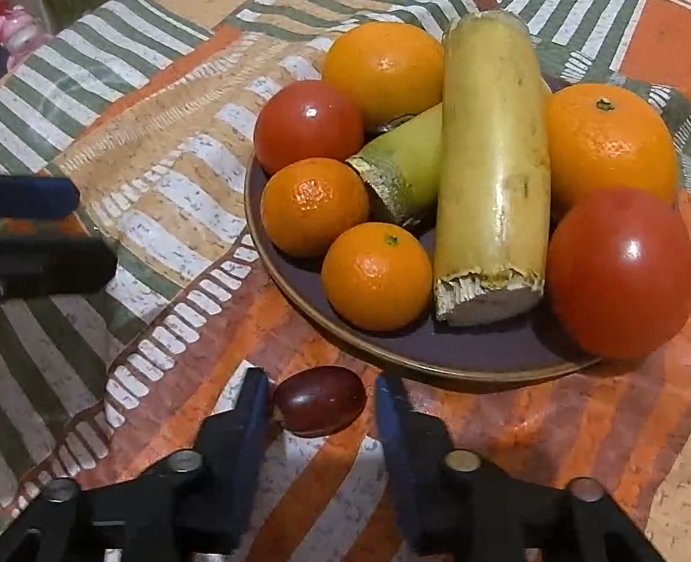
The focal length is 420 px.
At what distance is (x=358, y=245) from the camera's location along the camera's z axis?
12.4cm

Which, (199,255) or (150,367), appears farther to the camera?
(199,255)

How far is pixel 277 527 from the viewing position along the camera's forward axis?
0.103 meters

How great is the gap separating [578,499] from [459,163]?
0.097 metres

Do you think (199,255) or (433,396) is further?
(199,255)

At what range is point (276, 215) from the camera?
139 mm

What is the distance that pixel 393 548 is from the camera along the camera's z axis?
95mm

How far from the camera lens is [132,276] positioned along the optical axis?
157mm

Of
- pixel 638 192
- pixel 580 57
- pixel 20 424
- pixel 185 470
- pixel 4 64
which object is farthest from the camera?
pixel 4 64

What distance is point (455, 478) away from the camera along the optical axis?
7.4 cm

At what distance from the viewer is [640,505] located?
0.319 ft

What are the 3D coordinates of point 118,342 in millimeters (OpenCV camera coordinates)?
(-84, 23, 138)

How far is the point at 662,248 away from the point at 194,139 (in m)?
0.197

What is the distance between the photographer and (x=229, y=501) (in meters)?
0.070

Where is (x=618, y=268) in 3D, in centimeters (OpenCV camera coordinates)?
(7.1, -0.3, 9.2)

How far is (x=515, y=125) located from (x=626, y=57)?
225 millimetres

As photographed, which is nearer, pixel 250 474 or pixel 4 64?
pixel 250 474

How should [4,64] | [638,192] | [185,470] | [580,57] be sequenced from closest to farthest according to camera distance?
[185,470] < [638,192] < [580,57] < [4,64]

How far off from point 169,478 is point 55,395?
96 mm

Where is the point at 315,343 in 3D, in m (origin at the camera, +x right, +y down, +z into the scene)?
(-0.010, 0.021, 0.137)

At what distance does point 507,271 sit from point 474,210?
0.065ft

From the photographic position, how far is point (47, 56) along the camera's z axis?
0.243 metres

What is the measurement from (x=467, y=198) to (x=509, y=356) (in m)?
0.049
